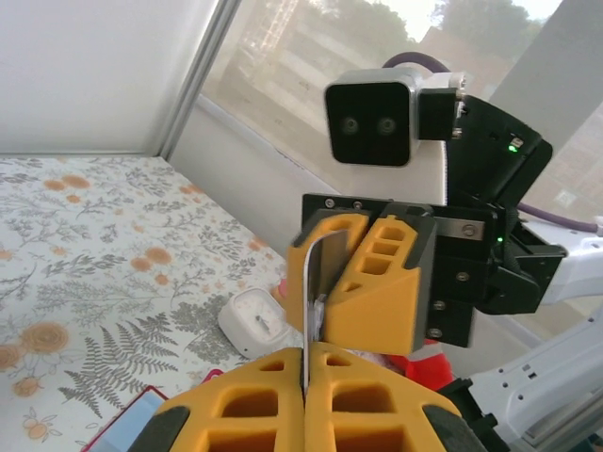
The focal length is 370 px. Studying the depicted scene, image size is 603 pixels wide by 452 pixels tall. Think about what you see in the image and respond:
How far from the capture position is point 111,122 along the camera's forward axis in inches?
30.94

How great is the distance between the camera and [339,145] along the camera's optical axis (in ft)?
0.626

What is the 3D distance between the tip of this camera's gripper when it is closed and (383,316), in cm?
4.7

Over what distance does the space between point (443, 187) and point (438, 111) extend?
0.041 metres

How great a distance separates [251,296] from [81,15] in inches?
20.92

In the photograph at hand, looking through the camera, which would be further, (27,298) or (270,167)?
(270,167)

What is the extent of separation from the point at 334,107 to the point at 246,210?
0.759 meters

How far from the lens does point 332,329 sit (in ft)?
0.410

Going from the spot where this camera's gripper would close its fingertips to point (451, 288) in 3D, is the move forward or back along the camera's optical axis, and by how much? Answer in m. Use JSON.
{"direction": "forward", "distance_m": 0.088}

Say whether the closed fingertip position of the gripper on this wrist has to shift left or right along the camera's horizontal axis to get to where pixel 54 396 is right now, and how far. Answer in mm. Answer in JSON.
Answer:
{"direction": "left", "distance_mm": 226}

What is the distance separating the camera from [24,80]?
23.40 inches

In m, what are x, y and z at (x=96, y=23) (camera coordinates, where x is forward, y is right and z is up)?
(0.625, -0.342, 0.346)

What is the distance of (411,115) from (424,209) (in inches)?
1.71

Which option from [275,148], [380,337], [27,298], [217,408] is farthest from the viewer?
[275,148]

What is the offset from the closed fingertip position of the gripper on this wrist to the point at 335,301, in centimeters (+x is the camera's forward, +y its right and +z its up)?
(3.2, 1.1, 0.9)

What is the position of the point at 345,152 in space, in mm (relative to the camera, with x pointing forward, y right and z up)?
(192, 25, 38)

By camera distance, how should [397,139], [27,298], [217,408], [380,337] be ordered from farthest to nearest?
[27,298]
[397,139]
[380,337]
[217,408]

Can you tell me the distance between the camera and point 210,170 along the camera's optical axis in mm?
945

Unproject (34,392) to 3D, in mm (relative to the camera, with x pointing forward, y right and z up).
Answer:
(333, -238, -150)

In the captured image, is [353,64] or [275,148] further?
[275,148]

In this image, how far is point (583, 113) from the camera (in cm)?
63.7

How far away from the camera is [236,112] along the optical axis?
900mm

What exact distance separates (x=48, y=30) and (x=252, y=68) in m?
0.402

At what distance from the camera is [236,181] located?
0.924 metres

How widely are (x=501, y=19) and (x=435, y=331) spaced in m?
0.700

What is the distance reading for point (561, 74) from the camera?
2.098ft

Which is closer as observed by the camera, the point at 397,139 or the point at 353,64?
the point at 397,139
